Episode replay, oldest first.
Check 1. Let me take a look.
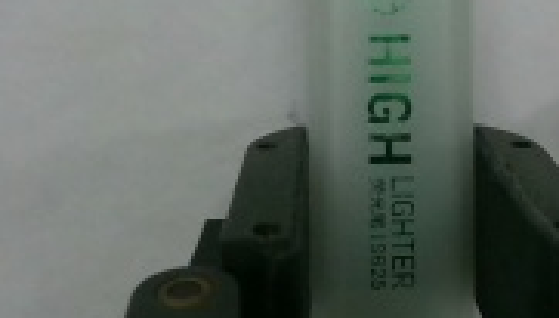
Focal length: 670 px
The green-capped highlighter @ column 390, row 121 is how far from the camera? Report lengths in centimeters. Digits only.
8.4
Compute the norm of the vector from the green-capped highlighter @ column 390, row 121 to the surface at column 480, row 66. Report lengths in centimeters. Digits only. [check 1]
3.5
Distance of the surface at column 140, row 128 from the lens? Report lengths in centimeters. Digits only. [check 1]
11.4
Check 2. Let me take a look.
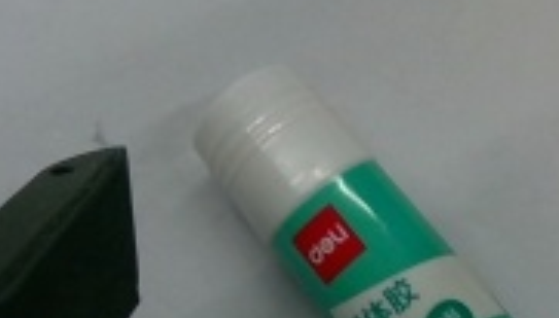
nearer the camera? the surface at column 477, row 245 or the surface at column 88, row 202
surface at column 88, row 202
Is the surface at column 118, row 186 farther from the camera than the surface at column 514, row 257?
no
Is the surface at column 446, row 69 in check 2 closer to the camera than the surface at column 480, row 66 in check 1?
no
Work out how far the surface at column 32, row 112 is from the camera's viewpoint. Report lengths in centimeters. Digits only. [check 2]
15.3
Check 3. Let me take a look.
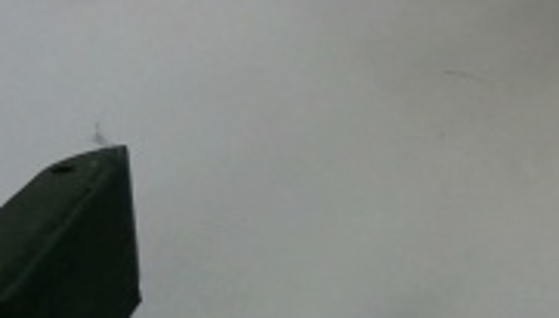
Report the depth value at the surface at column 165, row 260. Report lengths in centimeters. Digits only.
17.9
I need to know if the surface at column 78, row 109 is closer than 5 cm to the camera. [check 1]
no
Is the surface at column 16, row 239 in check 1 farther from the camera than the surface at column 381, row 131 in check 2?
no
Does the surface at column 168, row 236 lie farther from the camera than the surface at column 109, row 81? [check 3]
no
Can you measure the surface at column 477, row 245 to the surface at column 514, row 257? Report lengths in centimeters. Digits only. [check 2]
0.8
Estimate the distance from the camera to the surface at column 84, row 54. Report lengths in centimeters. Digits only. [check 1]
11.3
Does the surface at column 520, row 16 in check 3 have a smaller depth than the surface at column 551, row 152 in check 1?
no
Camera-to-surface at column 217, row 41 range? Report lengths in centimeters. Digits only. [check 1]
11.2
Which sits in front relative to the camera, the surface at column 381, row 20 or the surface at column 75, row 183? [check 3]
surface at column 75, row 183
